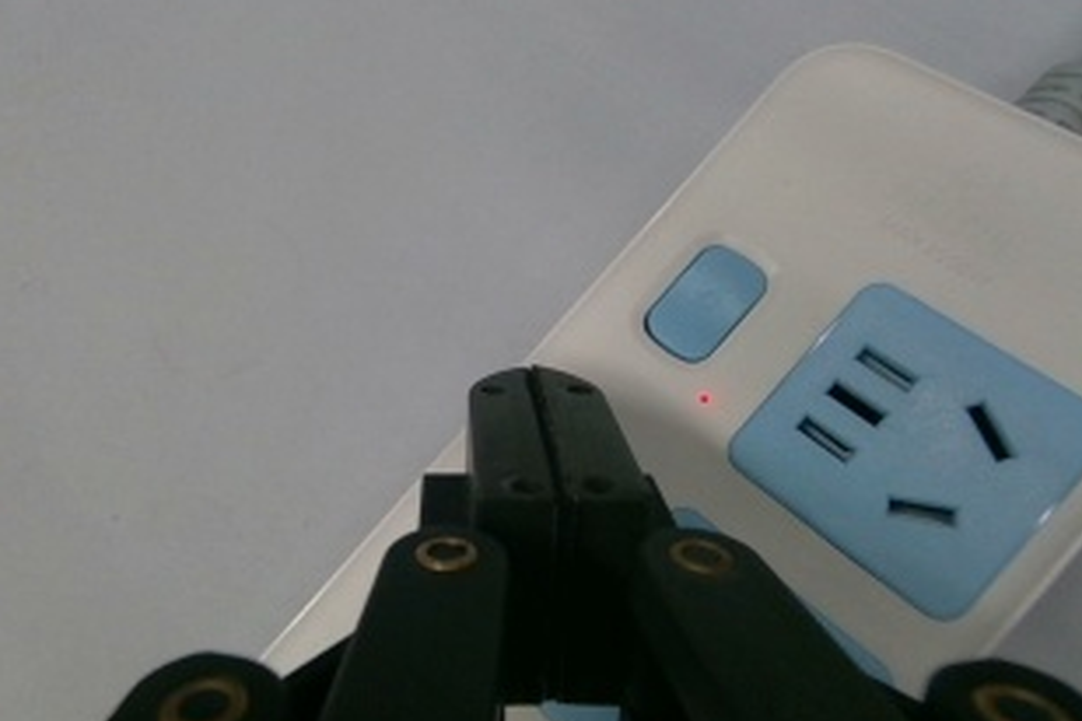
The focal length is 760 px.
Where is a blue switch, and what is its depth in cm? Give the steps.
Location: (709, 302)
Endpoints: (662, 349), (744, 258)
Apparent size = √((744 - 662)² + (349 - 258)²) = 122 px
True size ≈ 1.8 cm
Depth = focal length · true size / apparent size = 760 · 1.8 / 122 = 11.2 cm
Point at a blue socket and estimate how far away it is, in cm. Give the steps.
Location: (922, 442)
Endpoints: (838, 546), (995, 348)
Apparent size = √((995 - 838)² + (546 - 348)²) = 253 px
True size ≈ 3.3 cm
Depth = focal length · true size / apparent size = 760 · 3.3 / 253 = 9.9 cm
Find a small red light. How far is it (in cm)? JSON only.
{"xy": [705, 397], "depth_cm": 10.7}
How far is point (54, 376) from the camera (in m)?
0.180
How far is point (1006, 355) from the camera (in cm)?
9.8
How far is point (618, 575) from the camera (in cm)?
7.4
